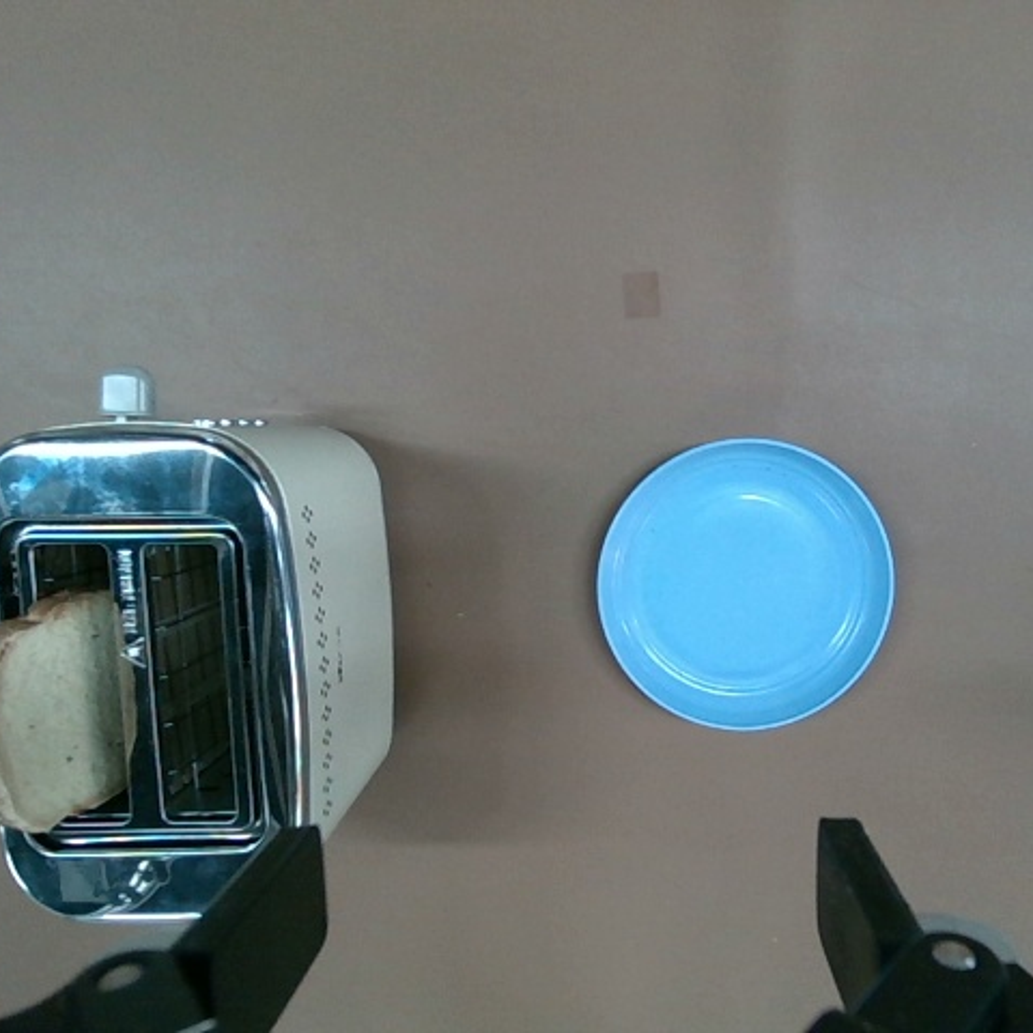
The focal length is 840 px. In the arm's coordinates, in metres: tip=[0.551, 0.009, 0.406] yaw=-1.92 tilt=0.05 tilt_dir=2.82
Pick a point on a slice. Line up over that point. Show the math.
Slice: pixel (46, 687)
Where the gripper would land: (613, 540)
Gap right in the picture ≈ -0.254 m
Gap up in the picture ≈ -0.035 m
Picture right, in the arm's axes = (cos(yaw), sin(yaw)) = (cos(-1.92), sin(-1.92)) = (-0.342, -0.940)
Picture up, in the arm's axes = (-sin(yaw), cos(yaw)) = (0.940, -0.342)
Move = gap right × picture right + gap up × picture up = -0.254 × (-0.342, -0.940) + (-0.035) × (0.940, -0.342) = (0.054, 0.251) m
New position = tip + move = (0.551, 0.009) + (0.054, 0.251) = (0.605, 0.260) m
Distance to move = √(0.054² + 0.251²) = 0.257 m
Already lined up (within 0.02 m)? 0.257 ≥ 0.02, so no
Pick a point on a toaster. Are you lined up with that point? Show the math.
Toaster: pixel (231, 532)
Where the gripper would land: (613, 540)
Gap right in the picture ≈ -0.175 m
Gap up in the picture ≈ 0.031 m
Picture right, in the arm's axes = (cos(yaw), sin(yaw)) = (cos(-1.92), sin(-1.92)) = (-0.342, -0.940)
Picture up, in the arm's axes = (-sin(yaw), cos(yaw)) = (0.940, -0.342)
Move = gap right × picture right + gap up × picture up = -0.175 × (-0.342, -0.940) + 0.031 × (0.940, -0.342) = (0.089, 0.154) m
New position = tip + move = (0.551, 0.009) + (0.089, 0.154) = (0.640, 0.163) m
Distance to move = √(0.089² + 0.154²) = 0.178 m
Lined up (within 0.02 m)? 0.178 ≥ 0.02, so no
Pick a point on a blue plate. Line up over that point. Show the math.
Blue plate: pixel (747, 564)
Where the gripper would land: (613, 540)
Gap right in the picture ≈ 0.091 m
Gap up in the picture ≈ -0.021 m
Picture right, in the arm's axes = (cos(yaw), sin(yaw)) = (cos(-1.92), sin(-1.92)) = (-0.342, -0.940)
Picture up, in the arm's axes = (-sin(yaw), cos(yaw)) = (0.940, -0.342)
Move = gap right × picture right + gap up × picture up = 0.091 × (-0.342, -0.940) + (-0.021) × (0.940, -0.342) = (-0.051, -0.078) m
New position = tip + move = (0.551, 0.009) + (-0.051, -0.078) = (0.500, -0.069) m
Distance to move = √((-0.051)² + (-0.078)²) = 0.093 m
Already lined up (within 0.02 m)? 0.093 ≥ 0.02, so no
